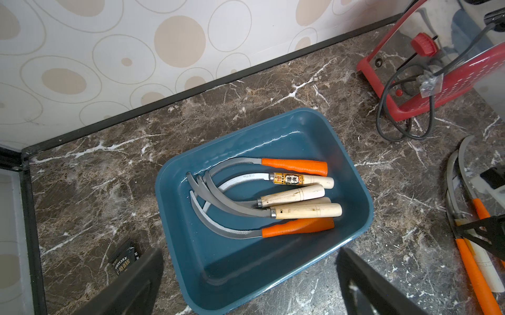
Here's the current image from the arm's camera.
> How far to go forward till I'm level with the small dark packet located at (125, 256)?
14.4 centimeters.
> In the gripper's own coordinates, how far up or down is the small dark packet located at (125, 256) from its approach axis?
Down by 20.4 centimeters.
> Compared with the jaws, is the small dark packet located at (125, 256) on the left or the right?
Left.
